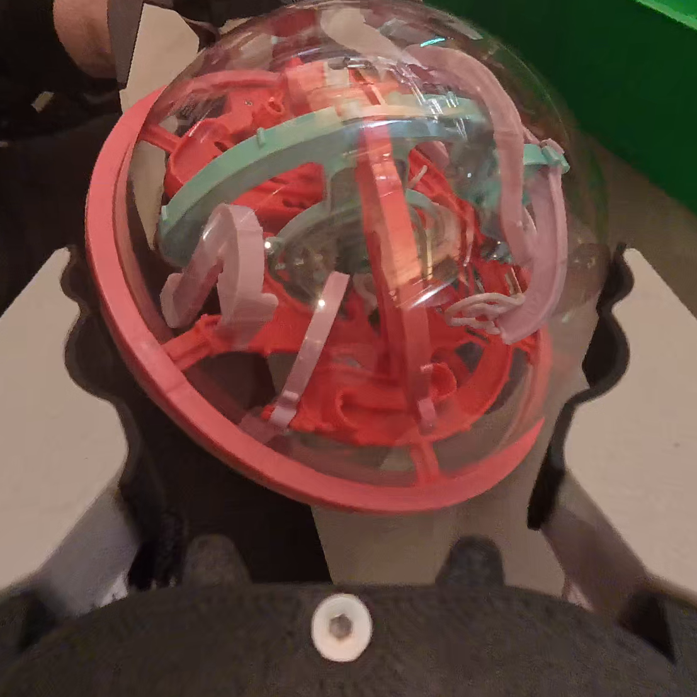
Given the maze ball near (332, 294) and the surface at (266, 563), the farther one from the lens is the surface at (266, 563).
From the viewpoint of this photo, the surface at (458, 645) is 0.05 meters away.
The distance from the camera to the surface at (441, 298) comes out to 0.12 meters.
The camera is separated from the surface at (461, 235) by 0.12 meters.
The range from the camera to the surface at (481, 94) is 0.12 meters.
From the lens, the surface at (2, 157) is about 0.40 meters away.
